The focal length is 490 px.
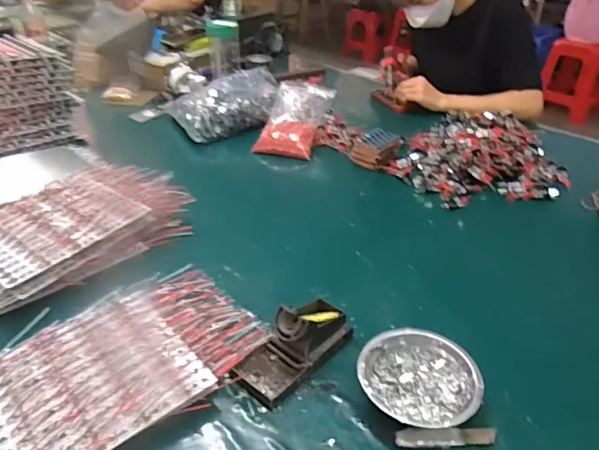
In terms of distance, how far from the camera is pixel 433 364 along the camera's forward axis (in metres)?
0.57

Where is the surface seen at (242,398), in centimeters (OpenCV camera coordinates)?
(-6.3, 19.2, 54.4)

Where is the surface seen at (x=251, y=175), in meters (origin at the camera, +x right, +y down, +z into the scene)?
(-0.099, -0.101, 1.011)

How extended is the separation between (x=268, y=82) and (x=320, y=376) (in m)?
0.85

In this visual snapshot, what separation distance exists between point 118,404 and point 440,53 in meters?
1.42

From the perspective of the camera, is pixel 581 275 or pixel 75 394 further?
pixel 581 275

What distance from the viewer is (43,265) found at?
2.142 feet

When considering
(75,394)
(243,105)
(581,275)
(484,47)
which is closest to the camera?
(75,394)

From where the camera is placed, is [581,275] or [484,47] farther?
[484,47]

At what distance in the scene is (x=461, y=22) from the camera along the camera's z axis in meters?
1.44

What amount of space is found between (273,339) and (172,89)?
91.6 cm

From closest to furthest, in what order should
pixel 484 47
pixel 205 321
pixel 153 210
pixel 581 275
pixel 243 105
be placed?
pixel 205 321
pixel 153 210
pixel 581 275
pixel 243 105
pixel 484 47

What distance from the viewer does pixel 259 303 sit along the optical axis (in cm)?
67.5

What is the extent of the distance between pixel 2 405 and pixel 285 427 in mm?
292

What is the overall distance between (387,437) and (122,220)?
0.48m

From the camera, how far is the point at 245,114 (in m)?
1.15

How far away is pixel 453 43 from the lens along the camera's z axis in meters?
1.50

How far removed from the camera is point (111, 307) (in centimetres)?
62.6

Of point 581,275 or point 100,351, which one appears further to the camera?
point 581,275

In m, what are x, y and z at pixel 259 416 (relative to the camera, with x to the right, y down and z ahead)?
(-0.043, 0.205, 0.526)

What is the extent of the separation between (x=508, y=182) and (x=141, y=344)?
707 mm

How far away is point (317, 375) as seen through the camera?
0.57 meters

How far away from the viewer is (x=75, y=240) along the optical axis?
697mm
